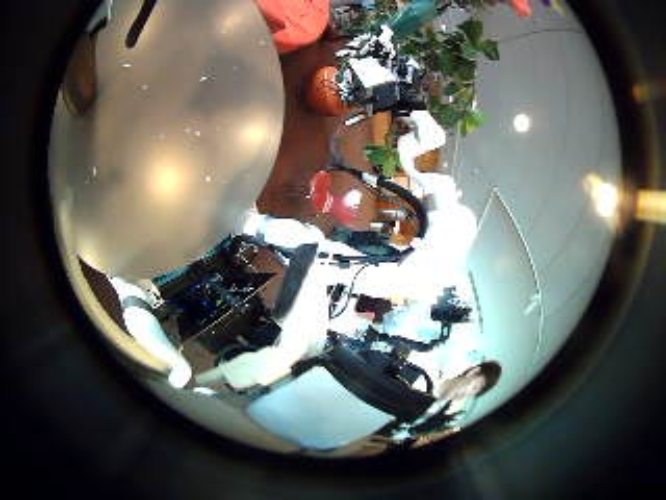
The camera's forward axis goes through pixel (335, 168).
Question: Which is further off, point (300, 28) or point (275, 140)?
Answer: point (300, 28)

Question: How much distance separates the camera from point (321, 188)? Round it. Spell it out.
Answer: one hundred sixty-eight centimetres

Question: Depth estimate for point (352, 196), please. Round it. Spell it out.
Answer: one hundred seventy-five centimetres

